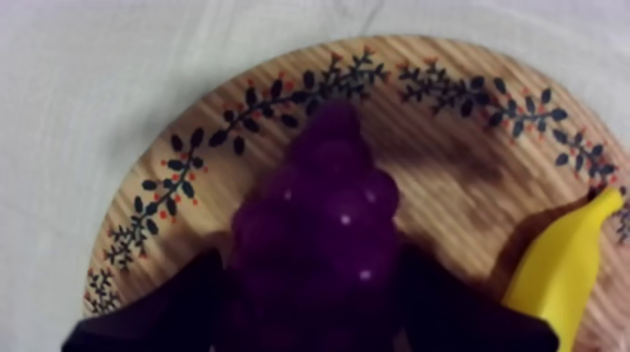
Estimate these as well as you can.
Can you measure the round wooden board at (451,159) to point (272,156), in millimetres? ~71mm
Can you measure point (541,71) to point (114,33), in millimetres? ~219mm
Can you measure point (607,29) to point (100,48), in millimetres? ~277mm
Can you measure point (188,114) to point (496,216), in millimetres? ~136mm
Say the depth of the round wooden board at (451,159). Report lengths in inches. ~5.5in
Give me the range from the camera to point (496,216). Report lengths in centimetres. ~13.9cm
